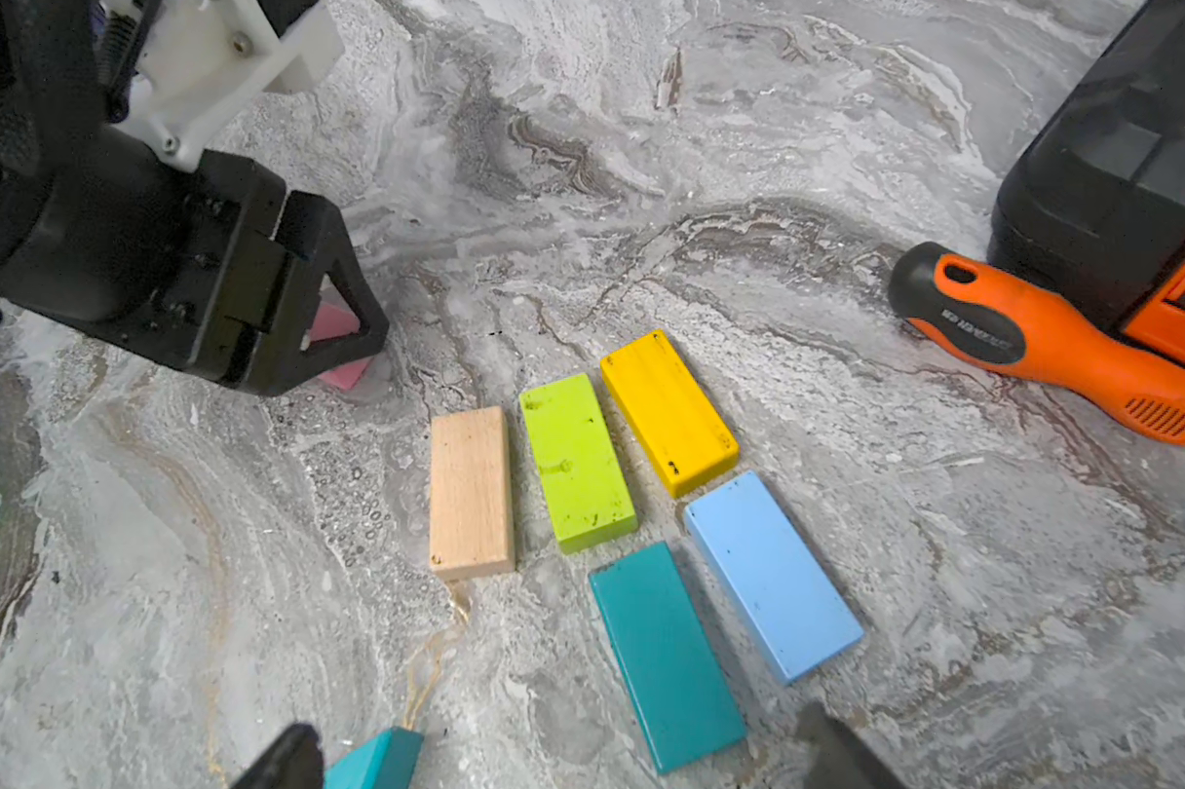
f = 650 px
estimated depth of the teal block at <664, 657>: 8.1 in.
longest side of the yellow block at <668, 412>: 2.4 in.
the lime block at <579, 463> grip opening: 1.2 in.
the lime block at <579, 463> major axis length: 2.4 in.
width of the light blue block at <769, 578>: 1.2 in.
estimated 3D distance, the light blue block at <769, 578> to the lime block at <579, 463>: 3.0 in.
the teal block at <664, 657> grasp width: 1.1 in.
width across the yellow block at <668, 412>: 1.2 in.
